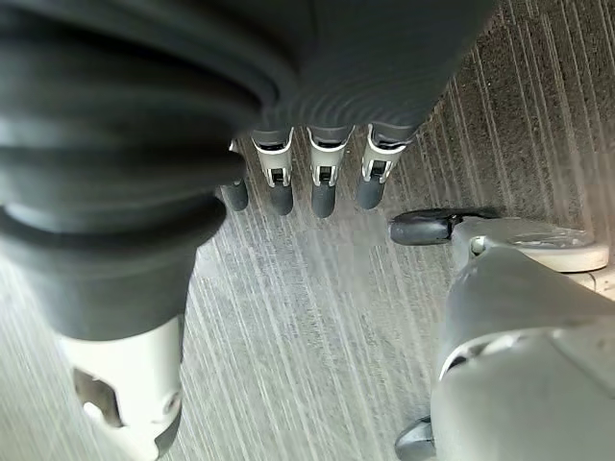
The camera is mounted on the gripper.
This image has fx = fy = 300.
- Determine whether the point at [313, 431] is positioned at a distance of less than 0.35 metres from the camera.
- No.
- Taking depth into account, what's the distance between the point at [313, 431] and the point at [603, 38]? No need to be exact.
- 99 centimetres.
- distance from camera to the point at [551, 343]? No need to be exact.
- 16 centimetres.
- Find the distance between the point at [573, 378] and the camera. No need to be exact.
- 14 centimetres.
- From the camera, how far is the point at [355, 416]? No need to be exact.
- 75 centimetres.
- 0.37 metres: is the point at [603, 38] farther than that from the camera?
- Yes.
